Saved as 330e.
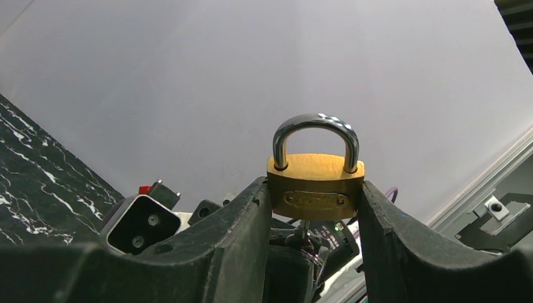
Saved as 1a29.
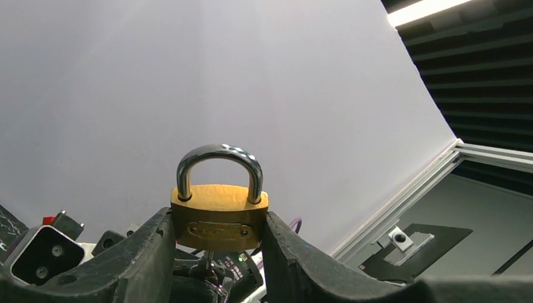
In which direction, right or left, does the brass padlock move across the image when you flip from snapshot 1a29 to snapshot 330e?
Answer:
right
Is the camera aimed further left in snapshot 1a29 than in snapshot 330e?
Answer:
no
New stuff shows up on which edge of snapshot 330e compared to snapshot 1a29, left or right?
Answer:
left
